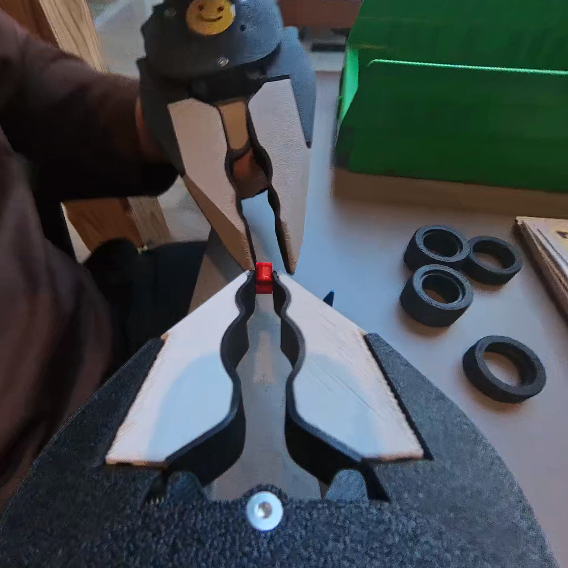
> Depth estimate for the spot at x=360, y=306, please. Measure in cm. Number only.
25
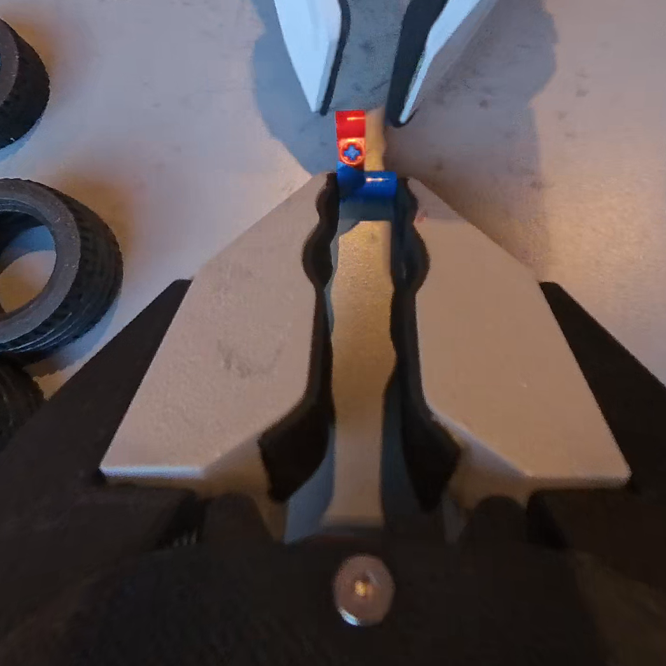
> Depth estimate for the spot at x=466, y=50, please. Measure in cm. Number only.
15
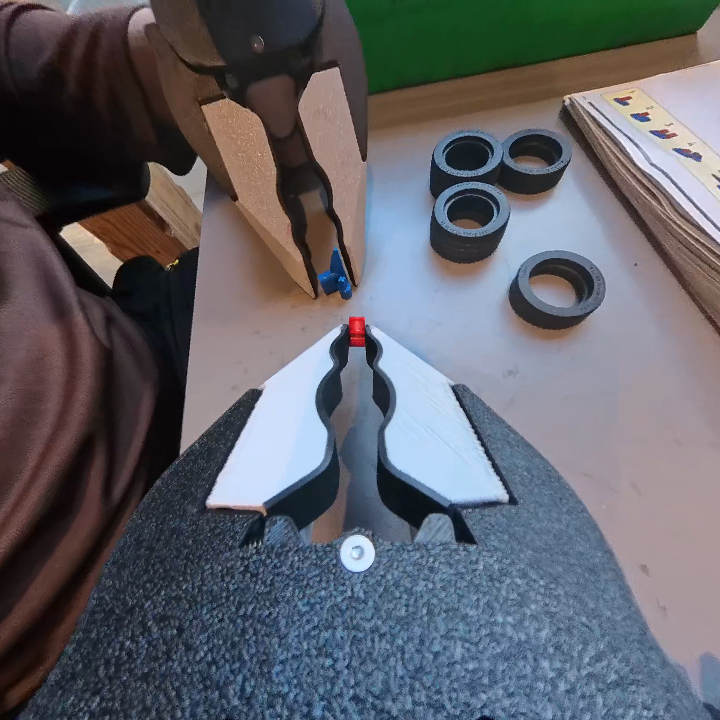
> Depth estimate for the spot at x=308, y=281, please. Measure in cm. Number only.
18
